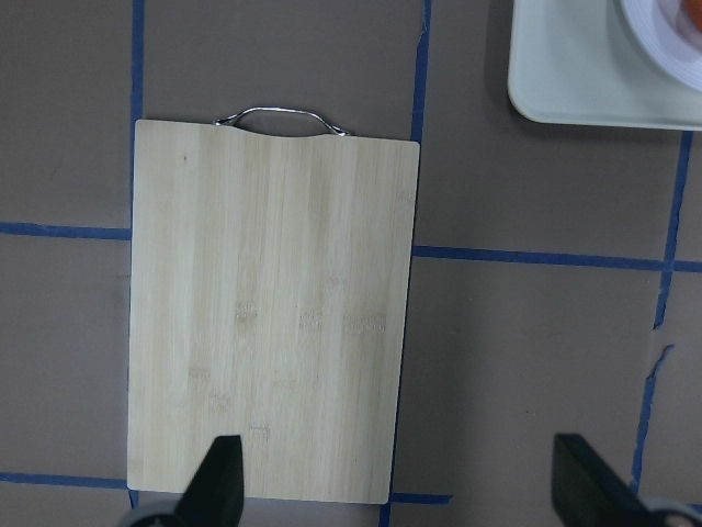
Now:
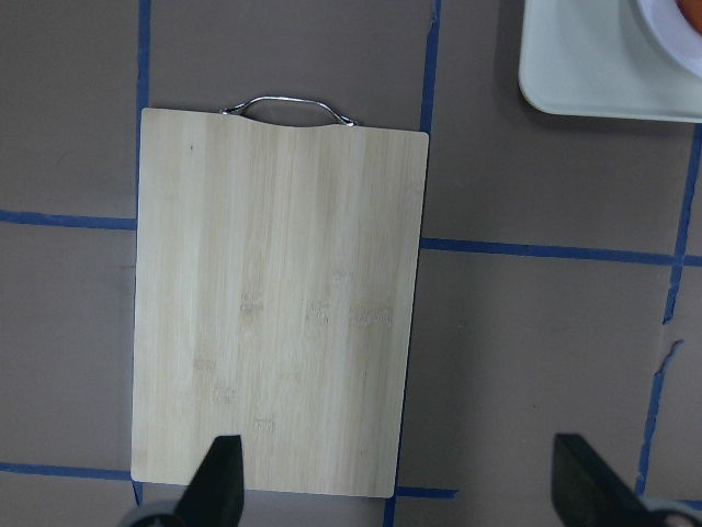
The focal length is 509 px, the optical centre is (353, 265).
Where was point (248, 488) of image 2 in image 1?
[246, 492]
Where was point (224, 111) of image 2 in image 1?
[217, 122]
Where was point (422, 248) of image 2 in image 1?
[414, 256]
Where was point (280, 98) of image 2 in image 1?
[272, 109]
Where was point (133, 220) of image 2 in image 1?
[127, 230]
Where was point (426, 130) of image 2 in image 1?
[417, 139]
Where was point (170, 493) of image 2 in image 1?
[168, 497]
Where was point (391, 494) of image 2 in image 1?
[385, 500]
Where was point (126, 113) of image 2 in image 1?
[120, 124]
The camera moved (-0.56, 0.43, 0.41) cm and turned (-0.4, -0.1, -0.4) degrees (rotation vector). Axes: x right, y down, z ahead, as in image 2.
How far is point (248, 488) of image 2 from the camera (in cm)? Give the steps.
Match in image 1: (246, 492)
Lens distortion: small
With the camera's turn undone = (246, 492) rotated by (0.4, 0.1, 0.4) degrees = (246, 487)
Parallax in x = 246 - 248 = -2 px, too small to triangulate
Depth by eye ≈ 46.6 cm
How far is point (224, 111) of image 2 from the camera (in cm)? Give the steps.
Match in image 1: (217, 122)
Lens distortion: small
With the camera's turn undone = (217, 122) rotated by (0.4, 0.1, 0.4) degrees = (219, 117)
Parallax in y = 117 - 111 = 6 px, too small to triangulate
Depth by eye ≈ 43.1 cm
